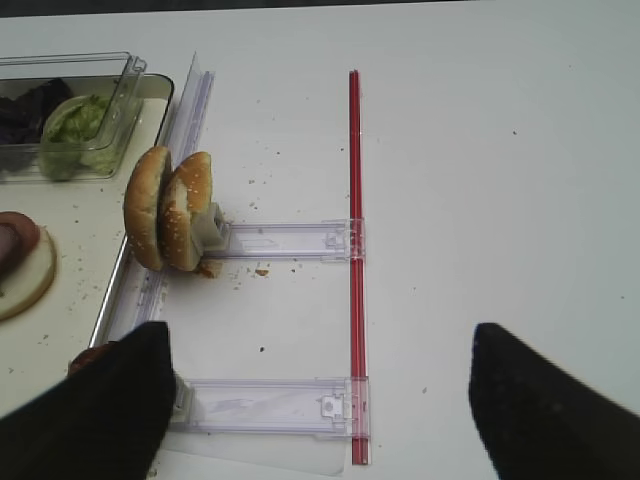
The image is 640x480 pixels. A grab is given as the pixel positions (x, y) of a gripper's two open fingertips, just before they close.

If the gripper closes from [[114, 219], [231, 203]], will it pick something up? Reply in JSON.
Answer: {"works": true}

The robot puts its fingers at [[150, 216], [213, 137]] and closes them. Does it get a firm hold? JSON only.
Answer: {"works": false, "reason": "finger_hits_object"}

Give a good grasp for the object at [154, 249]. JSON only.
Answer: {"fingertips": [[117, 211], [229, 210]]}

